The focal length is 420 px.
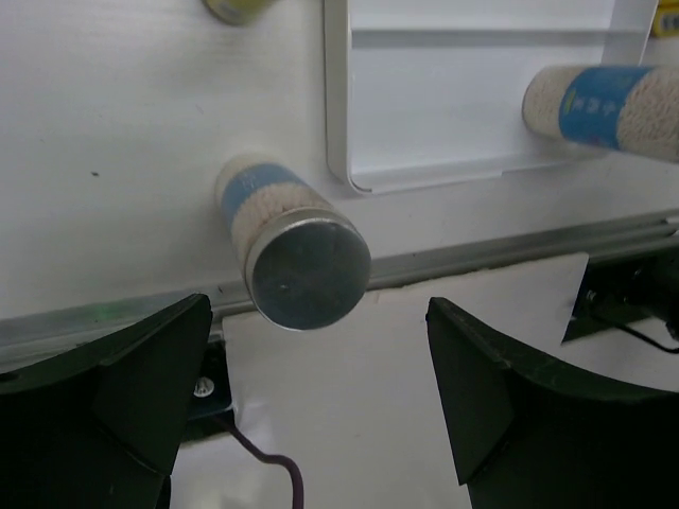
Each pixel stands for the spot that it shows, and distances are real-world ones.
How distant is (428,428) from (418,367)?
10.5 cm

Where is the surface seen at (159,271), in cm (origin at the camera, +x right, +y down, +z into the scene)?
(-13.0, 1.0, 31.5)

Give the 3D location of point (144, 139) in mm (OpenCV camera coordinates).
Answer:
(-124, -79, 275)

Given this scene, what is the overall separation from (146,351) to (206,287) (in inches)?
9.37

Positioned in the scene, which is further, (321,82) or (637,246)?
(637,246)

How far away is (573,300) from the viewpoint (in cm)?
49.4

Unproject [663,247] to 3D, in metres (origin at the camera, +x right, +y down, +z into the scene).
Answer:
(0.416, -0.014, 0.516)

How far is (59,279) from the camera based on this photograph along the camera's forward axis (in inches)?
11.52

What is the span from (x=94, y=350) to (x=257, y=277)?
0.292ft

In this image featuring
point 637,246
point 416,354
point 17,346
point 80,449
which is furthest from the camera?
point 637,246

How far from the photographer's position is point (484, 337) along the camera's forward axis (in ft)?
0.33

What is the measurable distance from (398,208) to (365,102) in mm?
97

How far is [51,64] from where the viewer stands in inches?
9.52

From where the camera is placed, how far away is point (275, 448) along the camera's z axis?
1.392 ft

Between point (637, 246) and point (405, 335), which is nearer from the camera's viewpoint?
point (405, 335)

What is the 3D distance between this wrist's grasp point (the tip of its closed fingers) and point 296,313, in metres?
0.04

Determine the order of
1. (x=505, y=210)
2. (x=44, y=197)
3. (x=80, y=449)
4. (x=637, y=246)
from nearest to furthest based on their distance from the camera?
(x=80, y=449) → (x=44, y=197) → (x=505, y=210) → (x=637, y=246)

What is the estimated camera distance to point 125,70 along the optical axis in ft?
0.84

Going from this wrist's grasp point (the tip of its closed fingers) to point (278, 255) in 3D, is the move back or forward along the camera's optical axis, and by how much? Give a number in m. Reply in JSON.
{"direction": "forward", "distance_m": 0.029}

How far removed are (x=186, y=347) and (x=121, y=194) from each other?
198 millimetres

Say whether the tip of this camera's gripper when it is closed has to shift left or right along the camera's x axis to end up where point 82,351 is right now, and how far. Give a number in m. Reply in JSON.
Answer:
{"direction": "left", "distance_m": 0.051}

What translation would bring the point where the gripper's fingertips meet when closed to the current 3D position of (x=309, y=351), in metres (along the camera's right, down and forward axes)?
(-0.015, 0.070, 0.240)

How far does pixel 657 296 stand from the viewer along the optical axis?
481 millimetres

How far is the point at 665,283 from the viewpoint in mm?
474

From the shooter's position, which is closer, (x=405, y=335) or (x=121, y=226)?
(x=121, y=226)

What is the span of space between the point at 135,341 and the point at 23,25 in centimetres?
23.6

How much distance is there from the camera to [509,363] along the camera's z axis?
85 mm
